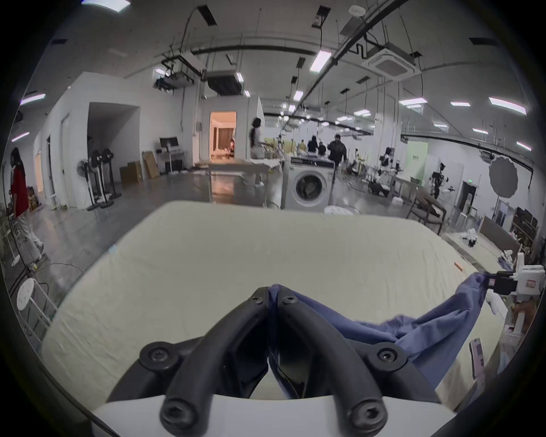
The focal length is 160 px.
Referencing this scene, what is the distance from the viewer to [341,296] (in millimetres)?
415

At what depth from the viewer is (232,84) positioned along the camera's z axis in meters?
4.181

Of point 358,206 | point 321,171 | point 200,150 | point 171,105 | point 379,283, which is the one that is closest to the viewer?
point 379,283

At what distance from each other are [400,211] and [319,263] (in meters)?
4.001

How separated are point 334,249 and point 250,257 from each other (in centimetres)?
34.3

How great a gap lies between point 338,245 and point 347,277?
0.657 ft

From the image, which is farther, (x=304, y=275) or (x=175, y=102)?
(x=175, y=102)

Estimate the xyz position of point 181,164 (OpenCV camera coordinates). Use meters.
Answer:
(-3.338, -1.988, 5.024)

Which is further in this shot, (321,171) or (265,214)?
(321,171)

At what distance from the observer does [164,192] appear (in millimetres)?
2959

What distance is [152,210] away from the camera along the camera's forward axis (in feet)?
6.898

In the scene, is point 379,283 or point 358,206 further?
point 358,206

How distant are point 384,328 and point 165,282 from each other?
628mm

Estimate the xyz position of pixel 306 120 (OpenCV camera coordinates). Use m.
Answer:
(1.628, -4.834, 6.905)

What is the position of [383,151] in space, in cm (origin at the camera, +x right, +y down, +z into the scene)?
(479.1, -293.1, 556.0)

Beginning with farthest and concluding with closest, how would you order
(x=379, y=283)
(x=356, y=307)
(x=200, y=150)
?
1. (x=200, y=150)
2. (x=379, y=283)
3. (x=356, y=307)

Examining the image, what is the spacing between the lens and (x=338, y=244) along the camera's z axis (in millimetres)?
674

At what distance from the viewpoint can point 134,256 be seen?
0.442 metres

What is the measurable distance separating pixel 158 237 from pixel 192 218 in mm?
222

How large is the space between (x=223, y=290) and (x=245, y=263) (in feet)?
0.425

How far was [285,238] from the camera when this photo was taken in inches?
26.90

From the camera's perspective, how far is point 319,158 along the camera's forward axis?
75.12 inches

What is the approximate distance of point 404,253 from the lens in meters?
0.614
